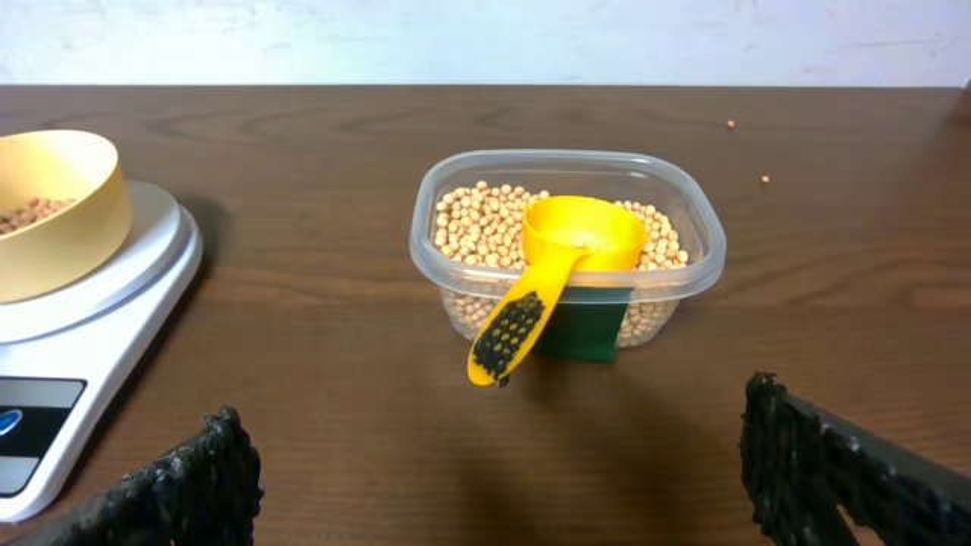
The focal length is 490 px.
end effector lateral offset to the bowl at 58,164 (millimeters; count right as positive) = -269
gripper lateral delta to the white digital kitchen scale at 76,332 (millimeters; count right as positive) = -219
the white digital kitchen scale forward distance from tips along the gripper's axis (millimeters) = 152
the yellow scoop left/right of gripper = right
